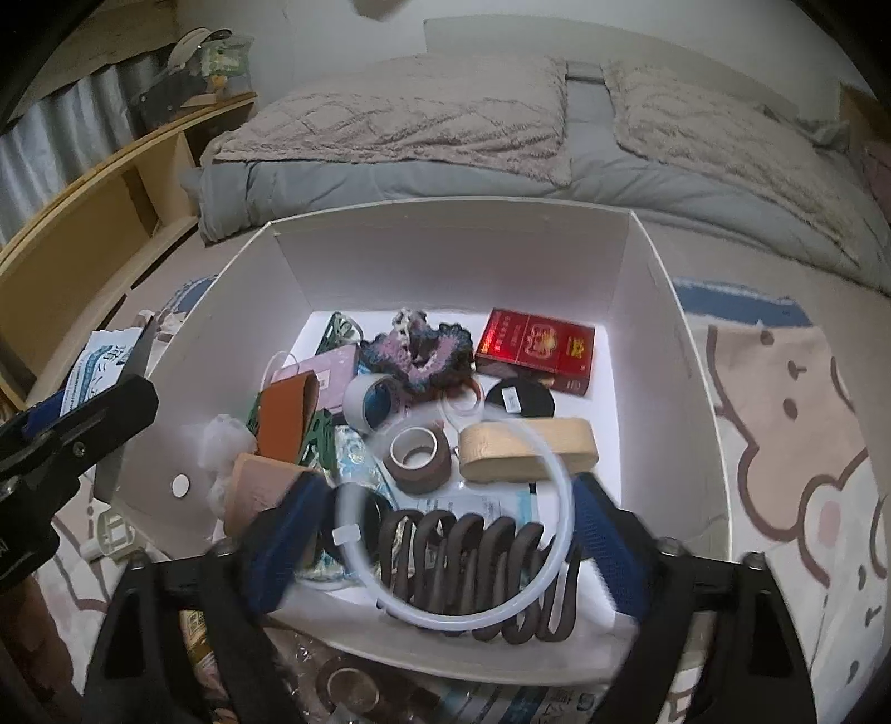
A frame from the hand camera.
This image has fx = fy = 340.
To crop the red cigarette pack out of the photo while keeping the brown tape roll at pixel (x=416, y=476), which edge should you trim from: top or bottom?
Top.
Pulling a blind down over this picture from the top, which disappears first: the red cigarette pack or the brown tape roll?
The red cigarette pack.
